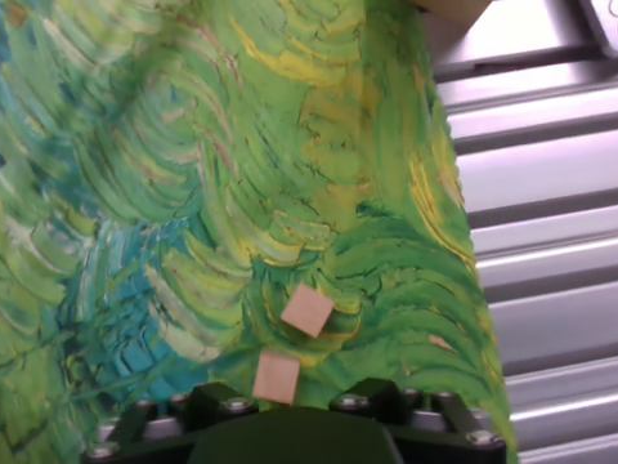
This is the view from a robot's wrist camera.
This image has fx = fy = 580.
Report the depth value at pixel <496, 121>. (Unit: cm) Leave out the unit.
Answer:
31.6
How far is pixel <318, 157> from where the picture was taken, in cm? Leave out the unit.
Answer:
30.7
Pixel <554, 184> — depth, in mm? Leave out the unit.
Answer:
315
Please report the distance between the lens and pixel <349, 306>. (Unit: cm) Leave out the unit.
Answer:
30.4
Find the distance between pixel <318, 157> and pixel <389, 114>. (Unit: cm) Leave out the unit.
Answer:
4.5
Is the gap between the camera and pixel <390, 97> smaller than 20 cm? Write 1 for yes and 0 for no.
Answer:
0
